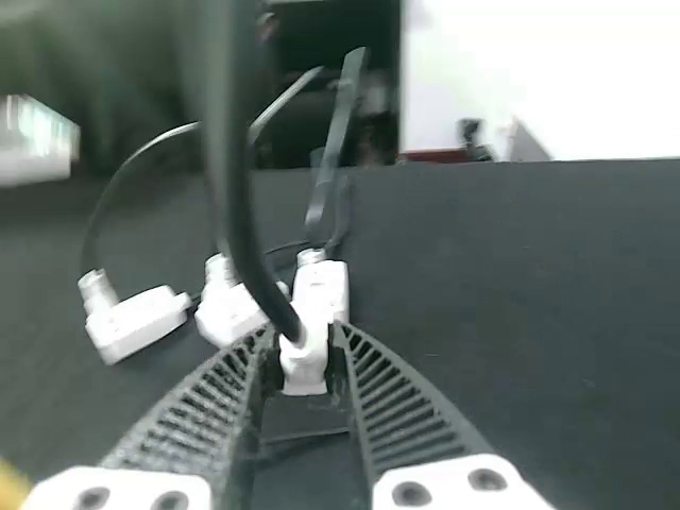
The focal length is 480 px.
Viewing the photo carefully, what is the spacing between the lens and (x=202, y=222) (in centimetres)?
39.0

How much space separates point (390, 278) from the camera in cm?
32.3

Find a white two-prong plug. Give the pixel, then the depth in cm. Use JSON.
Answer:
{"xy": [303, 362], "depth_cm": 11.9}

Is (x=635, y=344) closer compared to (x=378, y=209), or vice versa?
(x=635, y=344)

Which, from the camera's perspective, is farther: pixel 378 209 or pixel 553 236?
pixel 378 209

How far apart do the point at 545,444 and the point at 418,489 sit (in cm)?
19.1

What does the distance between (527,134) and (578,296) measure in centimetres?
77.0

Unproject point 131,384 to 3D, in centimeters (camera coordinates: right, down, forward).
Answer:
(-11.7, 7.9, 28.0)

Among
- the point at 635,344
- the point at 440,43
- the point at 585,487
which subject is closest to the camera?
the point at 585,487

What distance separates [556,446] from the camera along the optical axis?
0.232 metres

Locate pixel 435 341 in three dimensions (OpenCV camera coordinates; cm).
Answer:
(5.9, 5.5, 28.3)

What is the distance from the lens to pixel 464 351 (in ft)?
0.906

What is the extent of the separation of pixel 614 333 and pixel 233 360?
0.256 metres

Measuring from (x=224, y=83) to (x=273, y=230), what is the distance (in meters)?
0.308

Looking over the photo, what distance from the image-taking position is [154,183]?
44.4 cm

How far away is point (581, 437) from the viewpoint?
0.235 m

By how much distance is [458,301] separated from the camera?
0.304 meters

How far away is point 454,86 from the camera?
1293mm
